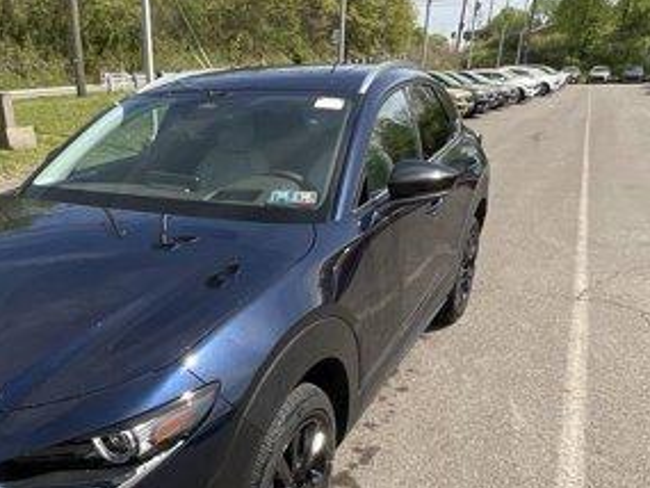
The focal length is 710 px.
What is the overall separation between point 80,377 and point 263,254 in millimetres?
863

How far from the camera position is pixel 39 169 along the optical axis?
3.41 m

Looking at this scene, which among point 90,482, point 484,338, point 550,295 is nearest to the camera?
point 90,482

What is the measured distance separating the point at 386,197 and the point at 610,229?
5825 mm

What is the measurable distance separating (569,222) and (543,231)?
0.65 metres

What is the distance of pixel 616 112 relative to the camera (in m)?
27.9

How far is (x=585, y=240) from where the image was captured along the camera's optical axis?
7.76m

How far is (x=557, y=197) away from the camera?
406 inches

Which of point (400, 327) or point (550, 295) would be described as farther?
point (550, 295)

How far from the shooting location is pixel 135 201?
9.50ft

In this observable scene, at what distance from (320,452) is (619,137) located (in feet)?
58.7

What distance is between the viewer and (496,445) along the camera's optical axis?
3.46m

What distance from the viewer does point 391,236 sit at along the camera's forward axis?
125 inches

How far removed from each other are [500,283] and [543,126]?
16.7 meters

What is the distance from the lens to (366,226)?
2879 millimetres

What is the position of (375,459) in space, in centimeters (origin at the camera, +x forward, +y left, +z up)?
(323, -22, -98)

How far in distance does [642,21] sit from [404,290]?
79.7 metres

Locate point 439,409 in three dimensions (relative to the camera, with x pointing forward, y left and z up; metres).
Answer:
(3.77, -0.57, -0.87)

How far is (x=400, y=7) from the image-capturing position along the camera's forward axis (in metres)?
63.9

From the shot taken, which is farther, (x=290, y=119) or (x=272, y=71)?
(x=272, y=71)

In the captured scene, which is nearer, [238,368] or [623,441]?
[238,368]

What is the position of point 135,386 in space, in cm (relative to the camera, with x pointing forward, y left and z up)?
(168, 47, -35)

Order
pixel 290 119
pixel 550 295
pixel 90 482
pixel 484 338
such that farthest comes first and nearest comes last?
pixel 550 295, pixel 484 338, pixel 290 119, pixel 90 482
